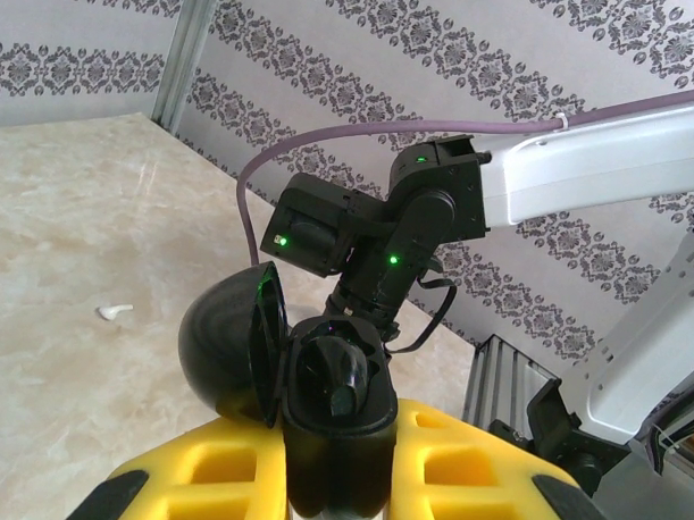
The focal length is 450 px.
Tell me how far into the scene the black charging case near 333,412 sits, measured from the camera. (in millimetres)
About 71 millimetres.

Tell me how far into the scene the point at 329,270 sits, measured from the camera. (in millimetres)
About 352 millimetres.

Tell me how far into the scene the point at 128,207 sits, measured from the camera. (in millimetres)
About 572 millimetres.

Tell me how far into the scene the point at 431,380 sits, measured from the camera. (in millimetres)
About 598 millimetres.

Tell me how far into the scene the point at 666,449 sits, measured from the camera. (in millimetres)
About 705 millimetres.

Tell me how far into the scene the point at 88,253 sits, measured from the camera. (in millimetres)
About 476 millimetres.

